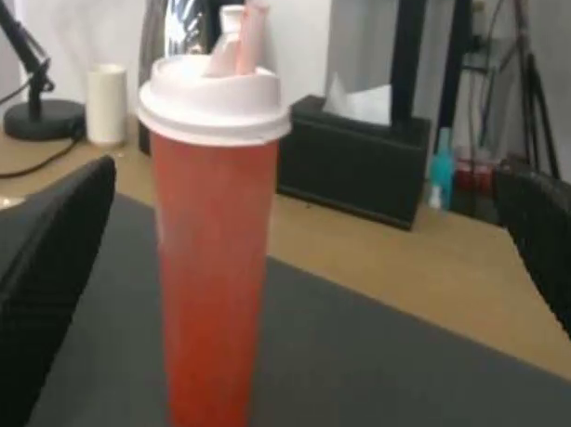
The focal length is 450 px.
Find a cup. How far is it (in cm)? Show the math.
Location: (107, 80)
Endpoints: (86, 105), (126, 105)
Apparent size = 126 − 86 = 40 px
True size ≈ 6.6 cm
Depth = focal length × true size / apparent size = 450 × 6.6 / 40 = 74.2 cm
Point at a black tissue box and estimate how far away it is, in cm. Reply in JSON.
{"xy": [349, 165], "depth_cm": 61.6}
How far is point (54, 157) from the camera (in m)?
0.714
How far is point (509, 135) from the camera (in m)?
2.825
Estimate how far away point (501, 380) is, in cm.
38.3
